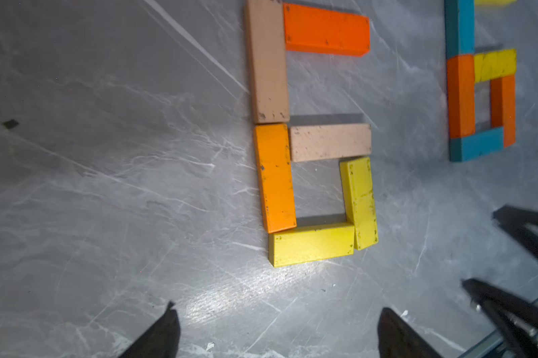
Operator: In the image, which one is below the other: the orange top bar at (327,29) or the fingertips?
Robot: The fingertips appear below the orange top bar at (327,29) in the image.
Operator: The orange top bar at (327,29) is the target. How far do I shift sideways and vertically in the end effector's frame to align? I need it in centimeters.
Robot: Shift 4.1 cm right and 11.9 cm up.
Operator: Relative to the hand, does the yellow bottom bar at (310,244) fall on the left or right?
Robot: Right, as far as I can tell.
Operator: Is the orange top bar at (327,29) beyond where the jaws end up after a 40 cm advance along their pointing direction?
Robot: No.
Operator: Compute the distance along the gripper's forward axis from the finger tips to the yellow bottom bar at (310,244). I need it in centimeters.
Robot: 11.0 cm ahead.
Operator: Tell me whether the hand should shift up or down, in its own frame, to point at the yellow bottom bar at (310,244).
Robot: The gripper should go down.
